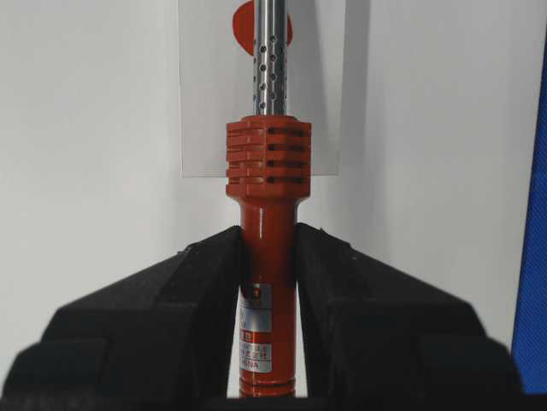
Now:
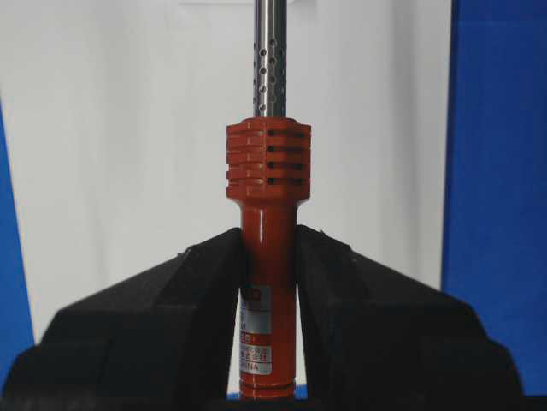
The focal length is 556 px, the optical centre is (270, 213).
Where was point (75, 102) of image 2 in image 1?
[61, 275]
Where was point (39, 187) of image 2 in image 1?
hidden
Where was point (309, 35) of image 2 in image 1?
[354, 195]
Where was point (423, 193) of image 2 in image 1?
hidden
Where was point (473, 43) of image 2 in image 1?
out of view
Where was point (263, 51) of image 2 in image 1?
moved
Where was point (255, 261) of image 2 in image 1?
moved
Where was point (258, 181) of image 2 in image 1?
moved
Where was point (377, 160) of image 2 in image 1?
hidden
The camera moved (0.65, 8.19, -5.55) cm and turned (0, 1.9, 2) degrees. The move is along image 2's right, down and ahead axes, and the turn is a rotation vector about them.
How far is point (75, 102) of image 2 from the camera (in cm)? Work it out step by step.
Same point in image 1: (61, 275)
Lens distortion: small
Corrected for the turn = (61, 275) rotated by (0, -1.9, -2) degrees = (42, 283)
Shift in y = 283 − 102 = 181 px
Pixels from centre = 283 − 213 = 70 px
Depth = (focal length × move down − pixels from centre × move ahead) ÷ shift = (556 × 8.19 − 70 × (-5.55)) ÷ 181 = (4553.64 − (-388.5)) ÷ 181 = 4942.14 ÷ 181 = 27.3 cm
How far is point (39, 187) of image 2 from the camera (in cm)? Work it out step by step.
Same point in image 1: hidden, so can't triangulate
Depth by eye ≈ 27.9 cm
